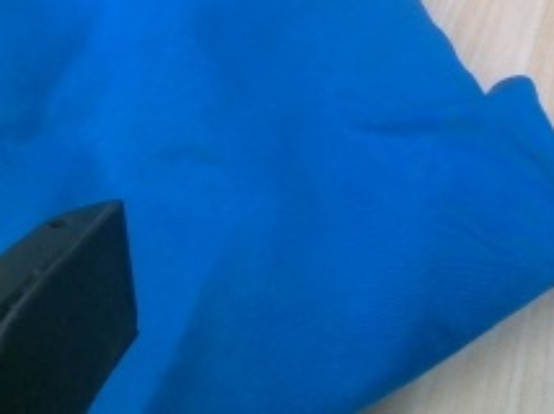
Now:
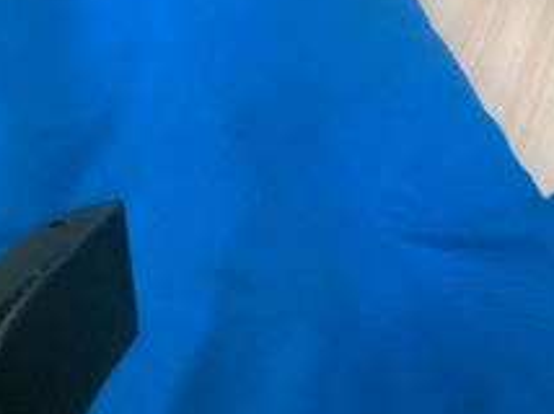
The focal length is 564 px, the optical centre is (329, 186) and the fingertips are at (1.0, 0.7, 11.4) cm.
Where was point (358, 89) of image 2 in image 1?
[315, 1]
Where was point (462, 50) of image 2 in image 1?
out of view
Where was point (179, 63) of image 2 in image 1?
out of view
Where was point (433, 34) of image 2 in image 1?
out of view
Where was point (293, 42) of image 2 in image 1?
out of view
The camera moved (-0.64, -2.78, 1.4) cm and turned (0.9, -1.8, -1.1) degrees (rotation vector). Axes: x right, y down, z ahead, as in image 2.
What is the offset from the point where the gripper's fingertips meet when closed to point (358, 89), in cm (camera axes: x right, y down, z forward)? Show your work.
Match in image 1: (315, 1)
Lens distortion: small
With the camera's turn undone = (315, 1) rotated by (-0.9, 1.8, 1.1) degrees = (336, 11)
Disparity in y = 11 - 89 = -78 px
Pixels from centre = 11 - 186 = -175 px
Depth = (focal length · move down - pixels from centre · move ahead) / disparity = (564 · (-2.78) - (-175) · 1.4) / (-78) = (-1567.92 - (-245)) / (-78) = -1322.92 / (-78) = 17.0 cm
Right of the camera = (x - centre x) · depth / focal length = (358 - 329) · 17.0 / 564 = 0.9 cm
Down from the camera = (y - centre y) · depth / focal length = (89 - 186) · 17.0 / 564 = -2.9 cm
From the fingertips = (right, down, depth) - fingertips = (0.9, -2.9, 17.0) - (1.0, 0.7, 11.4) = (-0.1, -3.6, 5.6) cm
Between the fingers? no
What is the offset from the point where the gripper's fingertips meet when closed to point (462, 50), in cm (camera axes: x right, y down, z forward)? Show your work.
Match in image 1: out of view, so can't triangulate
Depth by eye ≈ 20.1 cm
Right of the camera = (x - centre x) · depth / focal length = (462 - 329) · 20.1 / 564 = 4.7 cm
Down from the camera = (y - centre y) · depth / focal length = (50 - 186) · 20.1 / 564 = -4.8 cm
From the fingertips = (right, down, depth) - fingertips = (4.7, -4.8, 20.1) - (1.0, 0.7, 11.4) = (3.7, -5.5, 8.7) cm
Between the fingers? no
